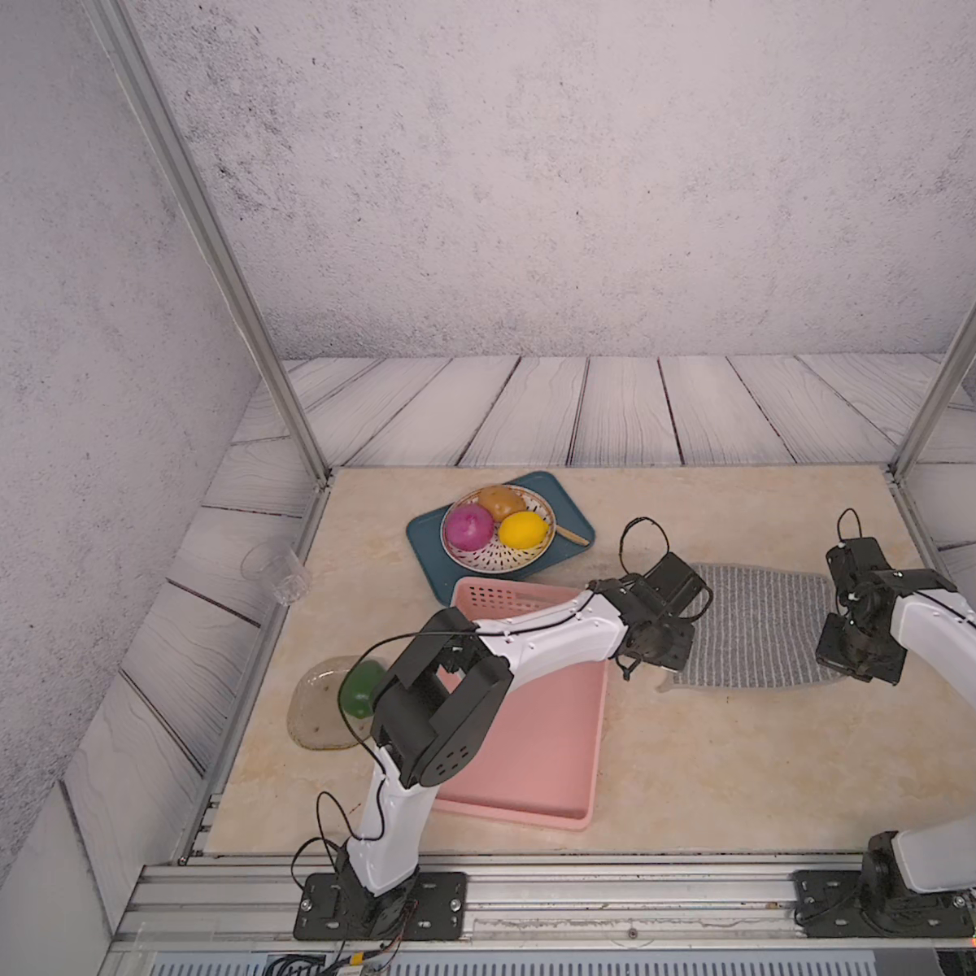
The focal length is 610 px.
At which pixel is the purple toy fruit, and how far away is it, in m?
(468, 526), 1.057 m
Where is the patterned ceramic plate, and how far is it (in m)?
(494, 558), 1.084 m
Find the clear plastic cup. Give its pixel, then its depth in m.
(276, 564), 1.048 m
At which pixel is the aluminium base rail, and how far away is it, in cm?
(446, 901), 74.1 cm
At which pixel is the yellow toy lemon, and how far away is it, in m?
(520, 529), 1.083 m
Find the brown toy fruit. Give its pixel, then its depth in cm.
(502, 502), 111.0 cm
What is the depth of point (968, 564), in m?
1.078
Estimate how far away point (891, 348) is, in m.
1.073
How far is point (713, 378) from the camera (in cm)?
111.8
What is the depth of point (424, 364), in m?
1.097
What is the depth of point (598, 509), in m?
1.176
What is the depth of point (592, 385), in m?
1.122
